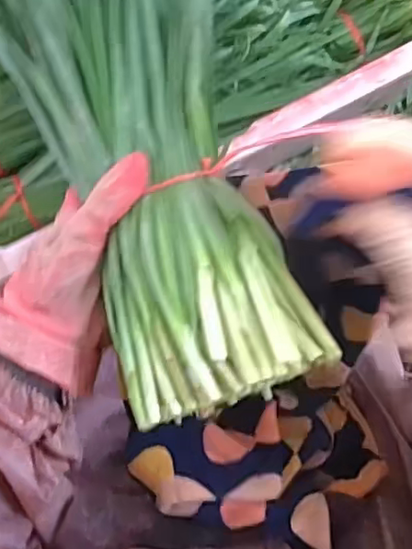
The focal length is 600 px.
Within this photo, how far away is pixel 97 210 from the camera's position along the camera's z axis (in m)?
0.33

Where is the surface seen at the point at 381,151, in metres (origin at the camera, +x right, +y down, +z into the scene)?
(0.080, -0.057, 0.275)

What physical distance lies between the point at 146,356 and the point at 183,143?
0.403 ft

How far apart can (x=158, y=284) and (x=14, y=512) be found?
0.450ft

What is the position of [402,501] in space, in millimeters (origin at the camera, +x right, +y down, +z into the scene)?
(124, 143, 396)

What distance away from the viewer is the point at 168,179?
0.34 m

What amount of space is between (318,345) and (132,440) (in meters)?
0.13

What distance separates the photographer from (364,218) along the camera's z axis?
0.30 meters

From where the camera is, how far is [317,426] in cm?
39.8

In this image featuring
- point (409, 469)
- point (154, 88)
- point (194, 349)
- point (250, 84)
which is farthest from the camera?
point (250, 84)

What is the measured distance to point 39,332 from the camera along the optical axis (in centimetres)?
33.5

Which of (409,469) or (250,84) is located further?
(250,84)

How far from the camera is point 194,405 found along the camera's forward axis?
1.043ft

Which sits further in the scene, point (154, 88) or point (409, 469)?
point (409, 469)

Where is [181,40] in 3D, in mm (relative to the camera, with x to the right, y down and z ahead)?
(-15, -146, 364)

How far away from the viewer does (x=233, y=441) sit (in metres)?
0.38

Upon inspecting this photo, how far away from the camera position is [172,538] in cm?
38.3

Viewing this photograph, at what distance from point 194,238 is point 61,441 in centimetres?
13.1

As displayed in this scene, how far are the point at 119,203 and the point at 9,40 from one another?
14.2 centimetres

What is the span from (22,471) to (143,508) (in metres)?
0.12

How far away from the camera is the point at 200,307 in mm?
313

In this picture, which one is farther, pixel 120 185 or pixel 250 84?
pixel 250 84

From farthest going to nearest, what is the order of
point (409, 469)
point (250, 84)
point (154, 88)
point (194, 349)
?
1. point (250, 84)
2. point (409, 469)
3. point (154, 88)
4. point (194, 349)
